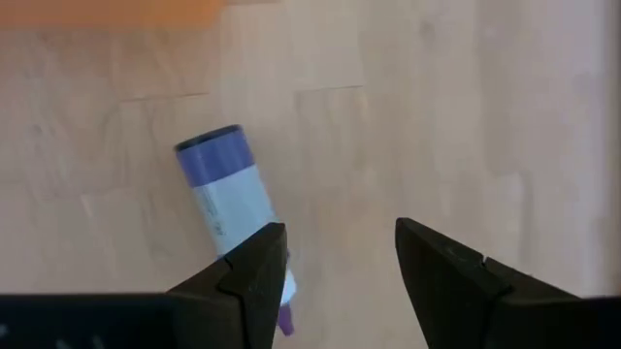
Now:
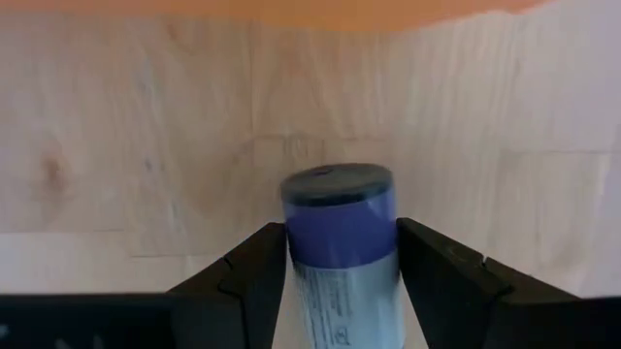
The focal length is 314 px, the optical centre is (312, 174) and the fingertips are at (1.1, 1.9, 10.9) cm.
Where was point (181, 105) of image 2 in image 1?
[60, 84]
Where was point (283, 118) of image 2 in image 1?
[138, 87]
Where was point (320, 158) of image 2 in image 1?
[170, 112]
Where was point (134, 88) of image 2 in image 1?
[21, 75]
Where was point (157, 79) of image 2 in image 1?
[38, 69]
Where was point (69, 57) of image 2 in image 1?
out of view
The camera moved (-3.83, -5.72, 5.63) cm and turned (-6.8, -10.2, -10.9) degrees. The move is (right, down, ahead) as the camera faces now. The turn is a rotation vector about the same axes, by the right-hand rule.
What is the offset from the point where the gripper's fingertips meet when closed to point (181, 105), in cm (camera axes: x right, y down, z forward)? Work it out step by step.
Match in image 1: (60, 84)
Lens distortion: small
Without the rotation = (60, 84) rotated by (6.8, 10.2, 10.9) degrees = (154, 16)
Disparity in y = 16 - 105 = -89 px
Pixels from centre = 16 - 174 = -158 px
Depth = (focal length * move down - pixels from centre * move ahead) / disparity = (314 * (-5.72) - (-158) * 5.63) / (-89) = (-1796.08 - (-889.54)) / (-89) = -906.54 / (-89) = 10.2 cm
Right of the camera = (x - centre x) * depth / focal length = (181 - 312) * 10.2 / 314 = -4.3 cm
Down from the camera = (y - centre y) * depth / focal length = (105 - 174) * 10.2 / 314 = -2.2 cm
From the fingertips = (right, down, depth) - fingertips = (-4.3, -2.2, 10.2) - (1.1, 1.9, 10.9) = (-5.4, -4.1, -0.7) cm
Is that point where the fingertips would close? no
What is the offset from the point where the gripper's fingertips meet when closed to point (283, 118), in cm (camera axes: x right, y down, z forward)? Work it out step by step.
Match in image 1: (138, 87)
Lens distortion: small
Without the rotation = (138, 87) rotated by (6.8, 10.2, 10.9) degrees = (221, 28)
Disparity in y = 28 - 118 = -90 px
Pixels from centre = 28 - 174 = -146 px
Depth = (focal length * move down - pixels from centre * move ahead) / disparity = (314 * (-5.72) - (-146) * 5.63) / (-90) = (-1796.08 - (-821.98)) / (-90) = -974.1 / (-90) = 10.8 cm
Right of the camera = (x - centre x) * depth / focal length = (283 - 312) * 10.8 / 314 = -1.0 cm
Down from the camera = (y - centre y) * depth / focal length = (118 - 174) * 10.8 / 314 = -1.9 cm
From the fingertips = (right, down, depth) - fingertips = (-1.0, -1.9, 10.8) - (1.1, 1.9, 10.9) = (-2.1, -3.8, -0.1) cm
Is that point where the fingertips would close? no
